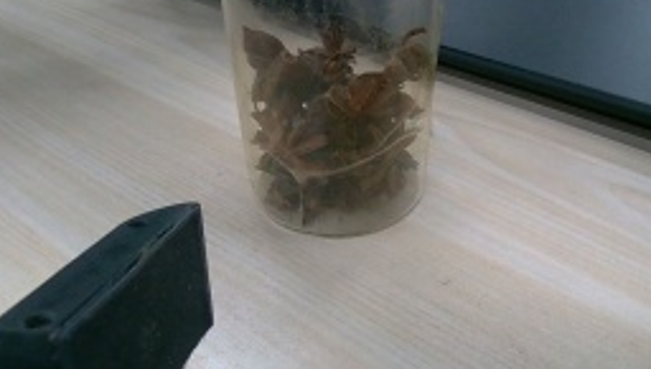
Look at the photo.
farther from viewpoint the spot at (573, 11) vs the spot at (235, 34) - the spot at (573, 11)
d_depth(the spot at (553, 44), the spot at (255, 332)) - 13.0 cm
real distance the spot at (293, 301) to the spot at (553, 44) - 21.3 cm
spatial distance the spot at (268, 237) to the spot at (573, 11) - 25.2 cm
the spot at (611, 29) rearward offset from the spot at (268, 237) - 11.3 cm
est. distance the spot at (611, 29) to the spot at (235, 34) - 24.2 cm
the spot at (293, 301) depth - 16.6 cm
